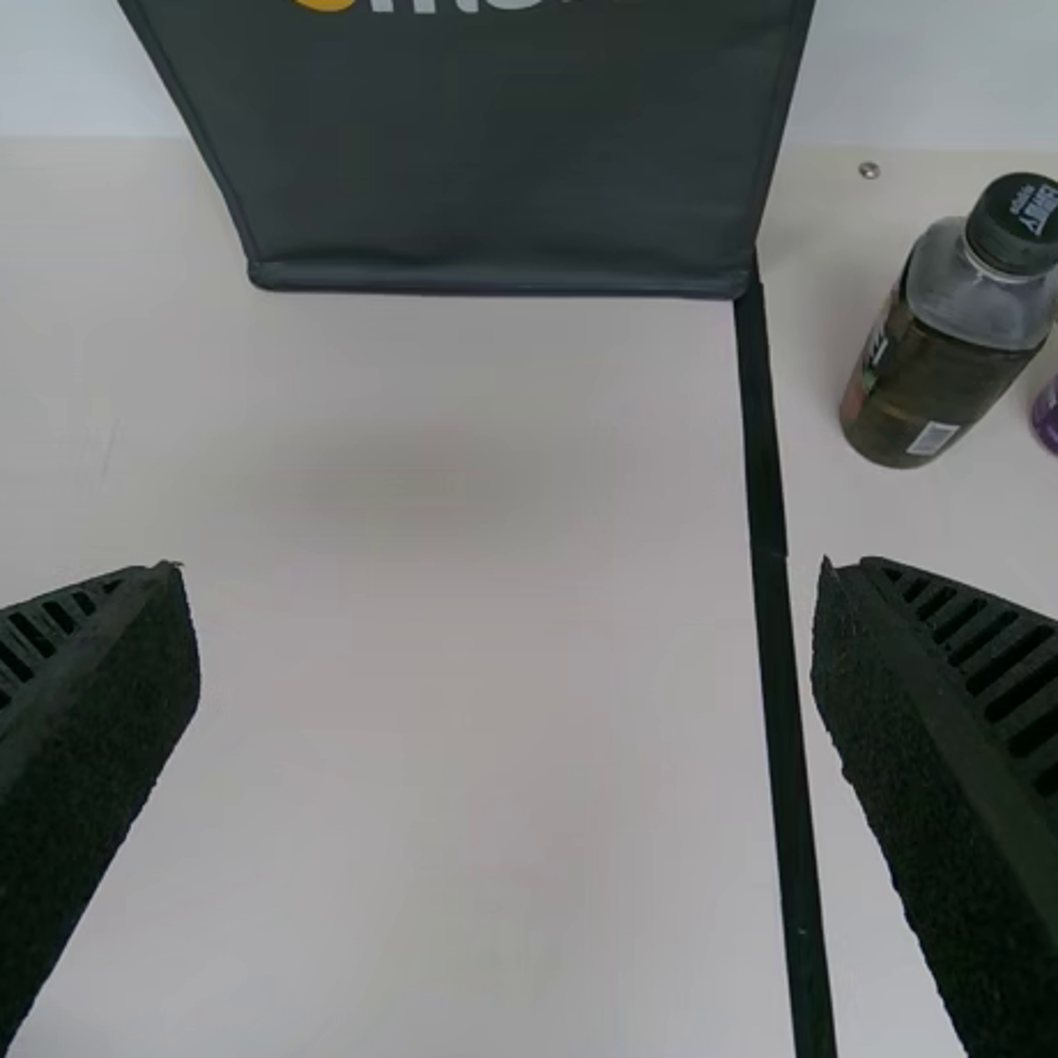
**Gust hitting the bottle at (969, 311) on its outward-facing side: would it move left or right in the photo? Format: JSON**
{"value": "left"}

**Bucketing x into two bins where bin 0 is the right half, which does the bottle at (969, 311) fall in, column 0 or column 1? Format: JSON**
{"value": "column 0"}

